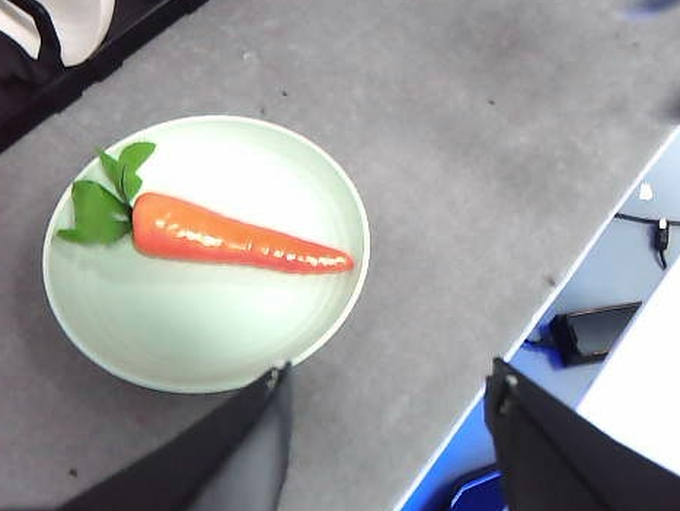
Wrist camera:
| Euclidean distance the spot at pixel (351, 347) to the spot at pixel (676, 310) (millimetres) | 229 |
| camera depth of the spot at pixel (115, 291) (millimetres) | 435 |
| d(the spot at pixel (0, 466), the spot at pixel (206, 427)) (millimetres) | 340 |
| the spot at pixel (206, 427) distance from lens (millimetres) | 103 |
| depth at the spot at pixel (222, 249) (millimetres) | 427 |
